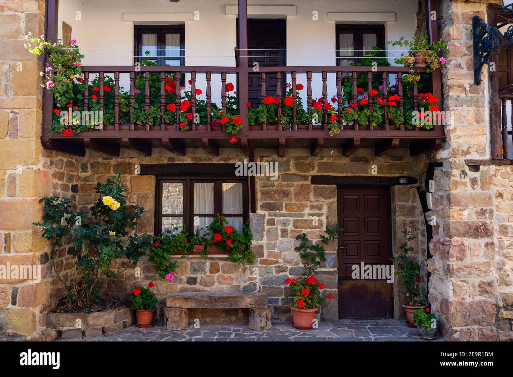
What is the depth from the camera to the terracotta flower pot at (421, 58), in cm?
519.5
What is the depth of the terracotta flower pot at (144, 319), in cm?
575.8
